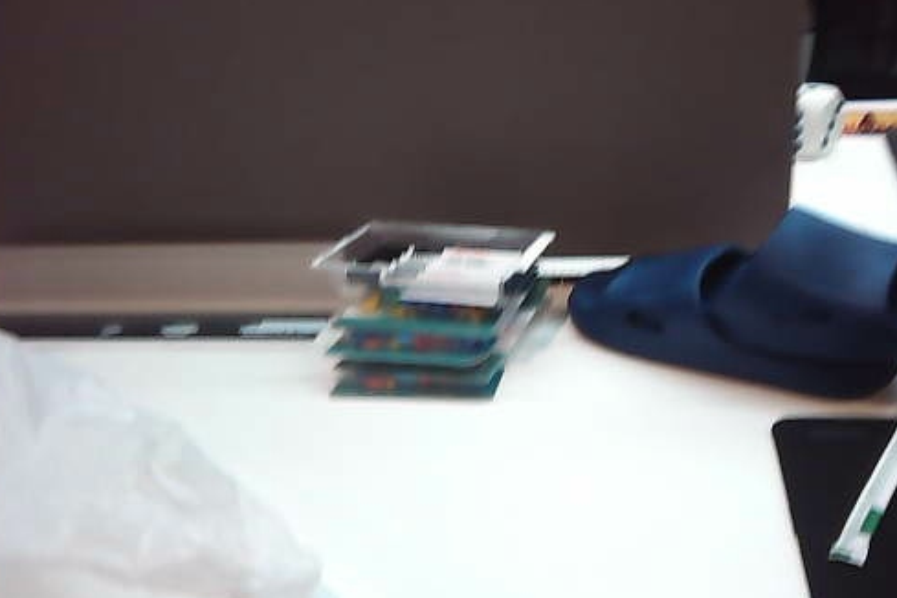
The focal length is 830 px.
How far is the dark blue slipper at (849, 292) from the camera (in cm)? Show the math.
True size ≈ 9.3 cm
Edges: (827, 358), (869, 237)
Size in the image = √((869 − 827)² + (358 − 237)²) = 128 px
Depth = focal length × true size ÷ size in the image = 830 × 9.3 ÷ 128 = 60.3 cm
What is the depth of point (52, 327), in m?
0.784
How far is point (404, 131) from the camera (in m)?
0.757
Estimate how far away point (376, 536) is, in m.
0.494
